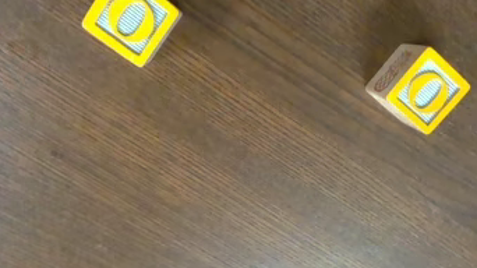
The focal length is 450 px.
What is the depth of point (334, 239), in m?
0.268
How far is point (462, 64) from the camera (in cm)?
24.0
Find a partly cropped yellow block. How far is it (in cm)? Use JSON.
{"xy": [417, 85], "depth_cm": 21.0}
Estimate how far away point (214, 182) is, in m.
0.250
